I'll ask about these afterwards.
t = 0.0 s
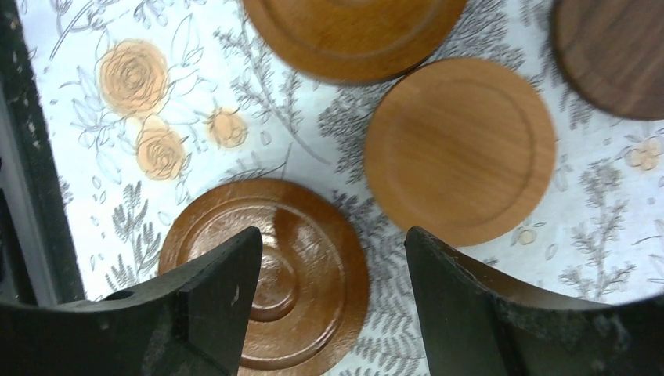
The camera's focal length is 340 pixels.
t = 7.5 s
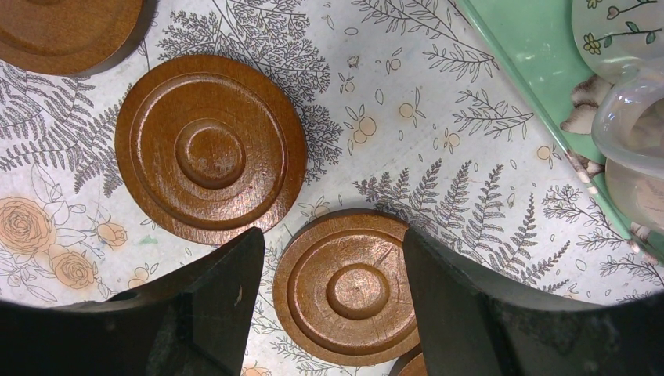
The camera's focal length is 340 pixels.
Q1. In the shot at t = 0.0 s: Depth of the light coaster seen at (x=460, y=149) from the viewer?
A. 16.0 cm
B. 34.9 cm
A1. A. 16.0 cm

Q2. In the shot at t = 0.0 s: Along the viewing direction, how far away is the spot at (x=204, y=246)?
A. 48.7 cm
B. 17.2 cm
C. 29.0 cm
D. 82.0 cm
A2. B. 17.2 cm

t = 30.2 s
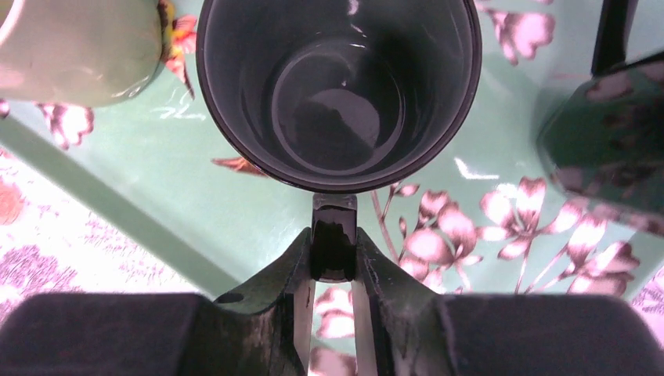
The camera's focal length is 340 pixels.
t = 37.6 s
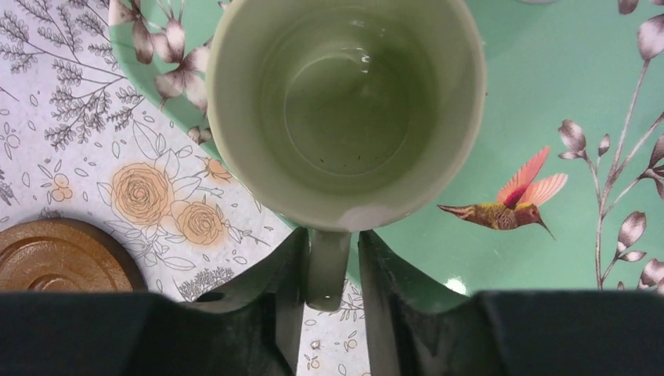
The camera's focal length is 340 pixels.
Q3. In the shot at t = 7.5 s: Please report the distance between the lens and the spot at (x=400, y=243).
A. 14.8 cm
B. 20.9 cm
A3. B. 20.9 cm

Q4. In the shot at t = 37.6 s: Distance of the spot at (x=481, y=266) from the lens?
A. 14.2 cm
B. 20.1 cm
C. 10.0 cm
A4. B. 20.1 cm

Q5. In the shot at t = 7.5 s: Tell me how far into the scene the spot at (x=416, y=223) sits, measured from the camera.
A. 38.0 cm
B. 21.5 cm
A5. B. 21.5 cm

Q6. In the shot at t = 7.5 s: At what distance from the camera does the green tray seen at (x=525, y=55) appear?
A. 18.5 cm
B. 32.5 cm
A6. A. 18.5 cm

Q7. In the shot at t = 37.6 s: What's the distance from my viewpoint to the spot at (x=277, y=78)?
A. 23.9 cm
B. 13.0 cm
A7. B. 13.0 cm

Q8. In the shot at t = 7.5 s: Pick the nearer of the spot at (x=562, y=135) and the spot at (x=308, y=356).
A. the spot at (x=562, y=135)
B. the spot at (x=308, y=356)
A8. A. the spot at (x=562, y=135)

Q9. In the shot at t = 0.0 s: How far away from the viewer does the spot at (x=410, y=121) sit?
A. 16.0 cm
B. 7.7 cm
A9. A. 16.0 cm

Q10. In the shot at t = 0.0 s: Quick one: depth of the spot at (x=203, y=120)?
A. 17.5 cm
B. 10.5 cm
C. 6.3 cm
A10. A. 17.5 cm

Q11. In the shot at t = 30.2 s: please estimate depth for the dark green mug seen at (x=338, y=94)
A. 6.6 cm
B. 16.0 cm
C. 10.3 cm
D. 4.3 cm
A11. B. 16.0 cm

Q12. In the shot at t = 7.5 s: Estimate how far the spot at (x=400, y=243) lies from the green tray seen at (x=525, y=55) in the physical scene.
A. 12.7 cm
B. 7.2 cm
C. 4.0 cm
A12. A. 12.7 cm

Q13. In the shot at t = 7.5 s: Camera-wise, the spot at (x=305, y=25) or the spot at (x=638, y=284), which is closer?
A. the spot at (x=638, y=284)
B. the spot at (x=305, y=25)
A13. B. the spot at (x=305, y=25)

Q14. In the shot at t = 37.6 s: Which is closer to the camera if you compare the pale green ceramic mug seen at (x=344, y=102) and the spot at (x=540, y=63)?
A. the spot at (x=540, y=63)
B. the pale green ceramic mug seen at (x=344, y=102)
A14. B. the pale green ceramic mug seen at (x=344, y=102)

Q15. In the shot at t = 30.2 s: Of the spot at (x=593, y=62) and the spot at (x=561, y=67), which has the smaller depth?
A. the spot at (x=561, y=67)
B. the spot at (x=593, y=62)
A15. B. the spot at (x=593, y=62)

